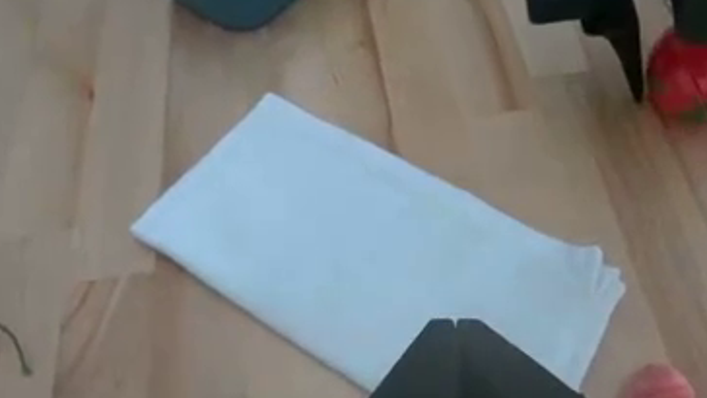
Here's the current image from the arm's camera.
Prompt: how much behind pixel (478,360) is pixel (177,82)
A. 33.2 cm
B. 22.4 cm
C. 15.2 cm
Response: A.

Prompt: From this vantage point, how far off is the white panel at (370,257)?
A. 22.4 cm
B. 15.4 cm
C. 32.7 cm
Response: C.

Prompt: What distance is pixel (274,156) from the camera at?
A. 25.4 cm
B. 36.9 cm
Response: B.

Prompt: I need to know which is nearer the camera, pixel (362,0) or pixel (257,152).
A. pixel (257,152)
B. pixel (362,0)
Response: A.

